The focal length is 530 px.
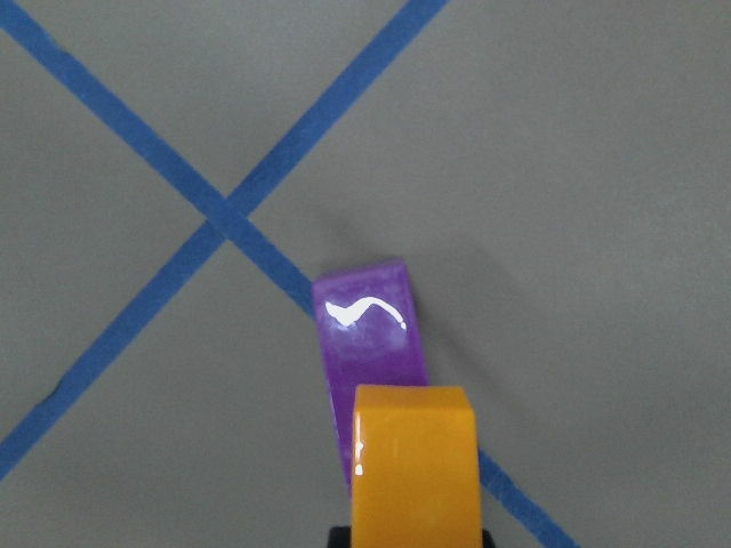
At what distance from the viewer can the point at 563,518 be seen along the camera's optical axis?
7.61 inches

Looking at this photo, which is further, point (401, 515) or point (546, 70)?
point (546, 70)

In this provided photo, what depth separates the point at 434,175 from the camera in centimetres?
18.2

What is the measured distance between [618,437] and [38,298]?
0.713ft

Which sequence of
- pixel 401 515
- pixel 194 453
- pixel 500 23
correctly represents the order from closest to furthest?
pixel 401 515 < pixel 500 23 < pixel 194 453

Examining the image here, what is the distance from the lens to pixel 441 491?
129mm

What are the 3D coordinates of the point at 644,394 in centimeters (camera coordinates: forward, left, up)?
(18.7, -9.8, -4.3)

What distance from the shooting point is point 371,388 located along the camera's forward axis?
147mm

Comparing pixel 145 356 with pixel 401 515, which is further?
pixel 145 356

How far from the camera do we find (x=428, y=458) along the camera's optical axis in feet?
0.429

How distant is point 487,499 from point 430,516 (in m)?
0.075

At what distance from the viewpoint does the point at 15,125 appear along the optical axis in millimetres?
188

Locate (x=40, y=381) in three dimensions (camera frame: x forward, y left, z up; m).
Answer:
(0.198, 0.123, -0.041)

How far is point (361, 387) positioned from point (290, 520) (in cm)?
8.4

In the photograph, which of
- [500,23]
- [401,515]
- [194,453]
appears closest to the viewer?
[401,515]

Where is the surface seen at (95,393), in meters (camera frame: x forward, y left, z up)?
(0.198, 0.102, -0.045)

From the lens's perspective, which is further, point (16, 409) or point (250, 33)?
point (16, 409)

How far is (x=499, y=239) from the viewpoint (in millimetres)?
183

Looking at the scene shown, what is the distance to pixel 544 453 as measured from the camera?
191 millimetres

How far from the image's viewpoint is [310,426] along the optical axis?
0.195 meters

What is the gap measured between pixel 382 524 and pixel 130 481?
12.0 cm

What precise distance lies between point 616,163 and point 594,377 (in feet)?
0.244

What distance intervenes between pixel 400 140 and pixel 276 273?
2.50 inches
